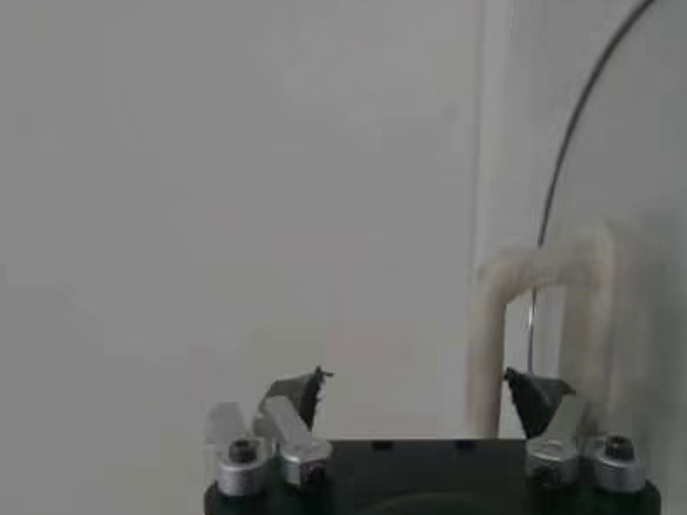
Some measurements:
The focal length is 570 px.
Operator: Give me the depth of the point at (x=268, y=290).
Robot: 55.7 centimeters
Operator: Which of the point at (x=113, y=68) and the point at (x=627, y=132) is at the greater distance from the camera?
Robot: the point at (x=113, y=68)
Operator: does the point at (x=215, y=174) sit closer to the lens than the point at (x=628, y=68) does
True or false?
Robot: false
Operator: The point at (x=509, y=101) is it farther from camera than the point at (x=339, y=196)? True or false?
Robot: false
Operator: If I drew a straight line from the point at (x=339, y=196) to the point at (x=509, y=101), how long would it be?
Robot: 19.3 centimeters
